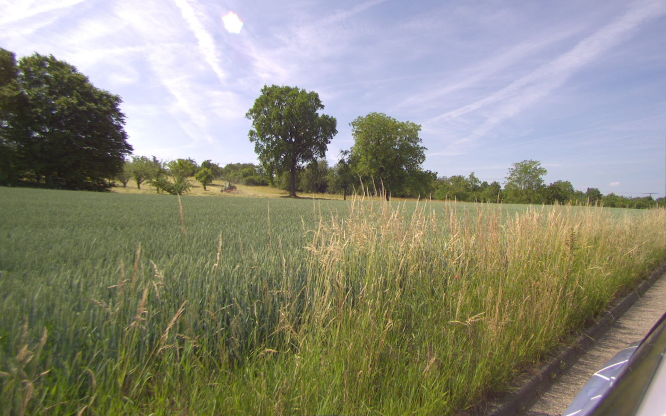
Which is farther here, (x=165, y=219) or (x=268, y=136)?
(x=268, y=136)

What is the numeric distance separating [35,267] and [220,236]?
96.3 inches

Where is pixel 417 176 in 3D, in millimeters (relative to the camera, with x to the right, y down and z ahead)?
(15339, -4517, 59197)

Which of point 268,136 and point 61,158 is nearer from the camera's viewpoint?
point 61,158

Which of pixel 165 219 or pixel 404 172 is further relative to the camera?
pixel 404 172

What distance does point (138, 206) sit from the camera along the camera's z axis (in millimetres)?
10125

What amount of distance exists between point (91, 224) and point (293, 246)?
13.6 ft

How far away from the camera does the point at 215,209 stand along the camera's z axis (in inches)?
405

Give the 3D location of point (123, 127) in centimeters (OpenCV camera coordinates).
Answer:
(-2250, -810, 3776)

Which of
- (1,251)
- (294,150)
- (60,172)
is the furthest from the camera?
(294,150)

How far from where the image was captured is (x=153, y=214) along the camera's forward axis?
8803 mm

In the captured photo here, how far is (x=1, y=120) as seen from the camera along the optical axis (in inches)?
1233

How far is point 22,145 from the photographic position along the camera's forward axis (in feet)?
99.1

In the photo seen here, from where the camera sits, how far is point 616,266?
550cm

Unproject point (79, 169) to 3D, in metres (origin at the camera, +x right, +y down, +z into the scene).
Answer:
(-27.92, -3.72, 38.58)

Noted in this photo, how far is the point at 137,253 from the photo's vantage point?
147 inches

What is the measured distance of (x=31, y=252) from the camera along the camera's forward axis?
3321 millimetres

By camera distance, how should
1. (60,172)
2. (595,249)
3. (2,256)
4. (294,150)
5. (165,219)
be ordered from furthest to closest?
(294,150)
(60,172)
(165,219)
(595,249)
(2,256)

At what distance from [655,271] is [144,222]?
1093 centimetres

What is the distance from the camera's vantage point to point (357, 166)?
56.8 metres

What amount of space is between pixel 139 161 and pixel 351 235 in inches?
2374

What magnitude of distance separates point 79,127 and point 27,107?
378 centimetres

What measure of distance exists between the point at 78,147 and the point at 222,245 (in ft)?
113
